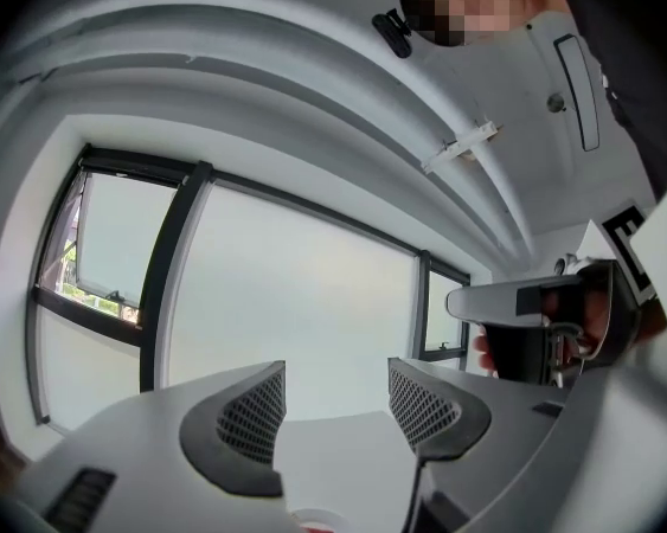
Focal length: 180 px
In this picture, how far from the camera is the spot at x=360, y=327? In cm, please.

111.0 cm

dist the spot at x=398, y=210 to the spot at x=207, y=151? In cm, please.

102.1 cm

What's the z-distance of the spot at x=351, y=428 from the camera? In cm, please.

49.3 cm

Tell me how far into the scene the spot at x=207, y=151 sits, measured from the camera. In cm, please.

66.2 cm

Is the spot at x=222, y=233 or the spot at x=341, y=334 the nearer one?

The spot at x=222, y=233

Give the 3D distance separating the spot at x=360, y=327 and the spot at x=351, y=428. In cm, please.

65.1 cm

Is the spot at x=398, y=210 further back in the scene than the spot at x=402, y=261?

No

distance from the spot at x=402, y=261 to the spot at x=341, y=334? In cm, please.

76.5 cm

